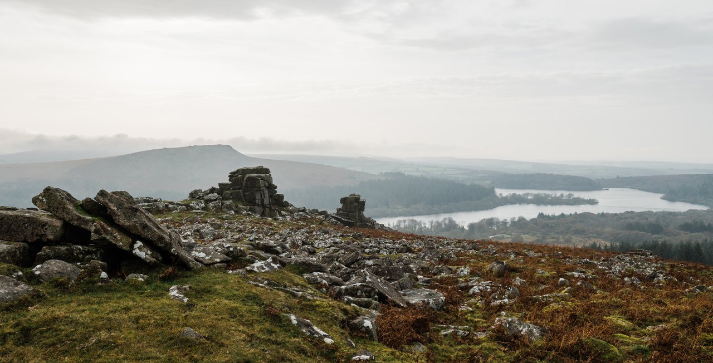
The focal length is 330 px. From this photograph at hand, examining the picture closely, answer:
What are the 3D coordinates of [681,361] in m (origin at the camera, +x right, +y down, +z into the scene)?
(7.49, 4.14, 7.66)

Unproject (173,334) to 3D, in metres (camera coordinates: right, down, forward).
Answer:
(-3.79, 3.18, 6.88)

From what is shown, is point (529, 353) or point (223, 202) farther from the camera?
point (223, 202)

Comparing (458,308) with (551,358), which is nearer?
(551,358)

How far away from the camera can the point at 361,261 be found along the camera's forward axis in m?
17.7

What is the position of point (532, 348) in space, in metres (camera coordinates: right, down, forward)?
(4.57, 4.34, 8.65)

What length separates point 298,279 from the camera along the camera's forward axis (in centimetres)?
1242

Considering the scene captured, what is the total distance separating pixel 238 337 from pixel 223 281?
130 inches

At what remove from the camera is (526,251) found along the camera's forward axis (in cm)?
2814

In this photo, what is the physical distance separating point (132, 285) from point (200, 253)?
339 centimetres

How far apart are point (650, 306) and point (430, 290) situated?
24.9ft

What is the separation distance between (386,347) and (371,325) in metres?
0.75

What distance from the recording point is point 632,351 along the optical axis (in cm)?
838

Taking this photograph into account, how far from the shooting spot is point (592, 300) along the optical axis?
41.8 feet

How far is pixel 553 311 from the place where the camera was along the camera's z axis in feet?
37.1

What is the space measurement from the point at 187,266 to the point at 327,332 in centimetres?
545

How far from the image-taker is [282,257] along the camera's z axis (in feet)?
51.6

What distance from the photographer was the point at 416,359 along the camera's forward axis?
8.21 metres

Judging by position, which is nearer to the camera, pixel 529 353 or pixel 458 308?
pixel 529 353

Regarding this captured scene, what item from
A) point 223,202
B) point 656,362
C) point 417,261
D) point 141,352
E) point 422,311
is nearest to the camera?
point 141,352

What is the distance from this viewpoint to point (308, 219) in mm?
53125

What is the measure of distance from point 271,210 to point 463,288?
43.2m

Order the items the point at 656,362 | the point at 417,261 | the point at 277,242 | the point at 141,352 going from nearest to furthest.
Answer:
1. the point at 141,352
2. the point at 656,362
3. the point at 417,261
4. the point at 277,242
